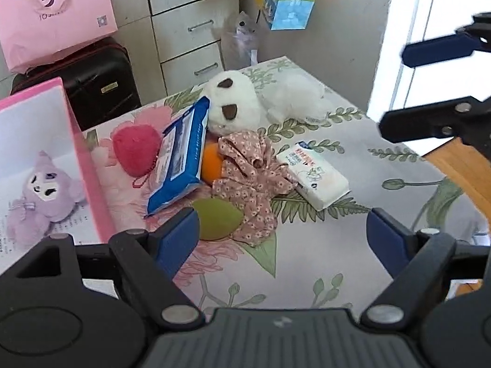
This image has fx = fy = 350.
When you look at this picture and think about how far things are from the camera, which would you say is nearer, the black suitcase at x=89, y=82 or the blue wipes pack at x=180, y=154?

the blue wipes pack

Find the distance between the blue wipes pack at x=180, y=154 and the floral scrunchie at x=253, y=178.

approx. 7.9 centimetres

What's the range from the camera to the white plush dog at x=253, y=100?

approx. 40.5 centimetres

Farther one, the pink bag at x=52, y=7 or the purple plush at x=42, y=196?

the pink bag

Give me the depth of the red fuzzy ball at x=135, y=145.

approx. 36.7 centimetres

